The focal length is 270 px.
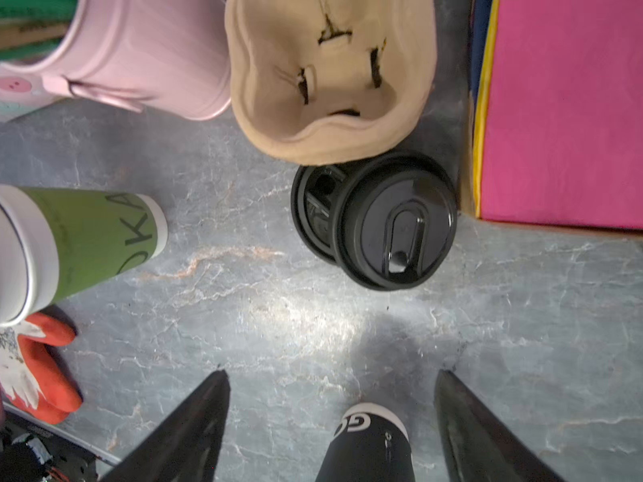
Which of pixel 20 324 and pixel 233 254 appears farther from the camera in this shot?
pixel 20 324

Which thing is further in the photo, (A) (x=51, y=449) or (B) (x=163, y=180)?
(A) (x=51, y=449)

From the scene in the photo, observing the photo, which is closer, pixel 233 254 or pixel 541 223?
pixel 541 223

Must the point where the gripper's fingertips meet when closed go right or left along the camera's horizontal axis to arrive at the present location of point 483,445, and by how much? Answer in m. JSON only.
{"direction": "right", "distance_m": 0.040}

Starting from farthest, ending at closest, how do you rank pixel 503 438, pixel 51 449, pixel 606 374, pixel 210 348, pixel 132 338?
pixel 51 449
pixel 132 338
pixel 210 348
pixel 606 374
pixel 503 438

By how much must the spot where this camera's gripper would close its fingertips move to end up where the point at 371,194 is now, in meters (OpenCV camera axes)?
(0.026, -0.074, 0.060)

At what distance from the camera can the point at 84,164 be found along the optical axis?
0.285m

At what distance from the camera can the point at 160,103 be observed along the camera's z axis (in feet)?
0.624

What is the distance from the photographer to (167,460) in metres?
0.069

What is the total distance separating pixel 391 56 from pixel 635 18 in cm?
10.2

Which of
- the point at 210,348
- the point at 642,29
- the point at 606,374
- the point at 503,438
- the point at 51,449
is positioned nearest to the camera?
the point at 503,438

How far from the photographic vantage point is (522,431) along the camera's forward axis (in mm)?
206

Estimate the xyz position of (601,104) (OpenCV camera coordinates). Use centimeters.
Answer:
(12.7, -5.8, 11.8)

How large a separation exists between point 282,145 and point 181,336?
0.240m

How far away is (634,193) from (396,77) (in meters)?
0.122

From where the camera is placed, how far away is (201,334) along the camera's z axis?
28.2 cm

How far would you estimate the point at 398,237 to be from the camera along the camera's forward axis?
168 mm

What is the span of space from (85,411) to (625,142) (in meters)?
0.563

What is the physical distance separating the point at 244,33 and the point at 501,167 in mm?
150

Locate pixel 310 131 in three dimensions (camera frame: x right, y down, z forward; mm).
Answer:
(-5, -52, 137)

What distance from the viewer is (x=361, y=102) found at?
168mm

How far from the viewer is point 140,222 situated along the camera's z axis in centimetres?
23.8

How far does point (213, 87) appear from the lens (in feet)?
0.656

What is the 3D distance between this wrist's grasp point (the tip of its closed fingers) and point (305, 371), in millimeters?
170

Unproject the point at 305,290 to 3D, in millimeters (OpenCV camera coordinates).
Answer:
(-13, 39, 237)

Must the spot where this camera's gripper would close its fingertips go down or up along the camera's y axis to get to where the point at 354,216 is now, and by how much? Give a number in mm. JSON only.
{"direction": "up", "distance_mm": 62}

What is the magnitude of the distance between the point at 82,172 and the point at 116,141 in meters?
0.060
